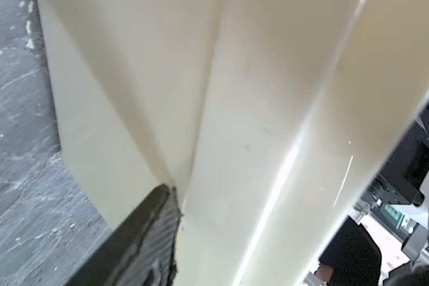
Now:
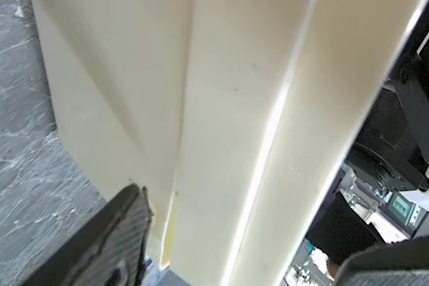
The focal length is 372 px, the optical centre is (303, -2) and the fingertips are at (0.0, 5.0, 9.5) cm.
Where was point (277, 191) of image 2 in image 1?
[283, 233]
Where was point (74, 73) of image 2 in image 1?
[85, 90]
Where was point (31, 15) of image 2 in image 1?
[41, 45]
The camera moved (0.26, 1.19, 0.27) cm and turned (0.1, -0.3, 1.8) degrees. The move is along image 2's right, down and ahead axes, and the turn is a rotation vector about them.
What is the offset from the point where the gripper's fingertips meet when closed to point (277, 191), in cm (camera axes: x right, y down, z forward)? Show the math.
Same point in image 1: (283, 233)
Lens distortion: small
Corrected for the turn = (283, 233) rotated by (-0.1, 0.3, -1.8) degrees = (292, 234)
Shift in y = 234 - 191 = 43 px
Pixels from centre = 234 - (-2) = 236 px
Depth = (focal length · move down - pixels from centre · move ahead) / shift = (372 · 1.19 - 236 · 0.27) / 43 = (442.68 - 63.72) / 43 = 378.96 / 43 = 8.8 cm
Right of the camera ≈ -0.6 cm
Down from the camera ≈ 4.3 cm
From the fingertips = (right, down, depth) - fingertips = (-0.6, 4.3, 8.8) - (0.0, 5.0, 9.5) = (-0.6, -0.7, -0.7) cm
If I closed now, would that point be between the fingertips? yes
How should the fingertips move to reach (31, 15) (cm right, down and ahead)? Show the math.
Same point in image 1: (41, 45)
Lens distortion: small
Corrected for the turn = (41, 45) rotated by (-0.1, 0.3, -1.8) degrees = (45, 54)
Shift in y = 54 - 15 = 39 px
Pixels from centre = 54 - (-2) = 56 px
Depth = (focal length · move down - pixels from centre · move ahead) / shift = (372 · 1.19 - 56 · 0.27) / 39 = (442.68 - 15.12) / 39 = 427.56 / 39 = 11.0 cm
Right of the camera = (x - centre x) · depth / focal length = (31 - 303) · 11.0 / 372 = -8.0 cm
Down from the camera = (y - centre y) · depth / focal length = (15 - (-2)) · 11.0 / 372 = 0.5 cm
From the fingertips = (right, down, depth) - fingertips = (-8.0, 0.5, 11.0) - (0.0, 5.0, 9.5) = (-8.0, -4.5, 1.5) cm
If I closed now, would that point be between the fingertips? no
